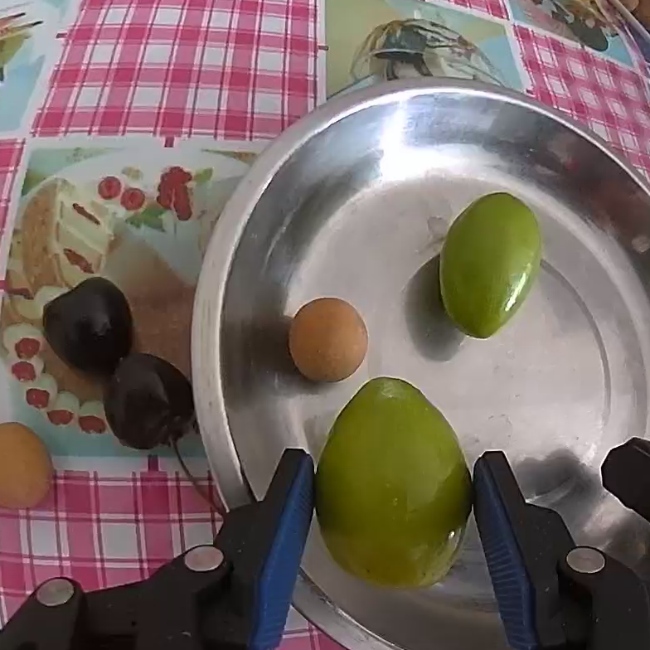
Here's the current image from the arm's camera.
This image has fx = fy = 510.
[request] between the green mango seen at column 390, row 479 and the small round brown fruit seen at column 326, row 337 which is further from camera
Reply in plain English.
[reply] The small round brown fruit, it's more distant.
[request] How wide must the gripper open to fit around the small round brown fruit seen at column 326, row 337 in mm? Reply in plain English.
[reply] I'd put it at 25mm.
